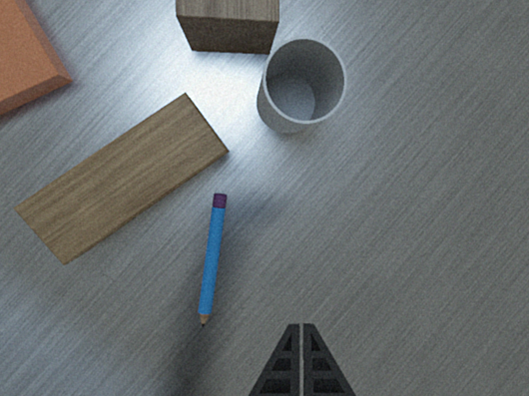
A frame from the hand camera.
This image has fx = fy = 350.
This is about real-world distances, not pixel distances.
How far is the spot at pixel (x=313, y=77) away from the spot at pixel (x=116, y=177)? 15.4 cm
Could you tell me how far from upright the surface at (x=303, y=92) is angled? 90 deg
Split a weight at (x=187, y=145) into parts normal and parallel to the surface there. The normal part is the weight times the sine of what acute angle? 90 deg
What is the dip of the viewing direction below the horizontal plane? 82 deg
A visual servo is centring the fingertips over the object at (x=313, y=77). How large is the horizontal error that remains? 10.3 cm
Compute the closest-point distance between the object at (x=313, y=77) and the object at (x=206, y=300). 6.3 cm
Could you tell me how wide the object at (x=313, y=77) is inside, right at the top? 4.6 cm
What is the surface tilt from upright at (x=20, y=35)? 90 deg
